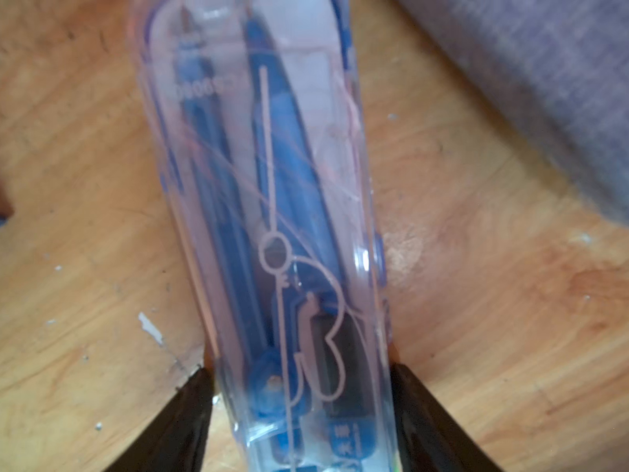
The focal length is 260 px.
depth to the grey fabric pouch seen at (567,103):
54 mm.
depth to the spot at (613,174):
61 mm.
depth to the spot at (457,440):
65 mm.
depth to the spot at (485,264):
89 mm.
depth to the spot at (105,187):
78 mm.
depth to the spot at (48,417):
99 mm.
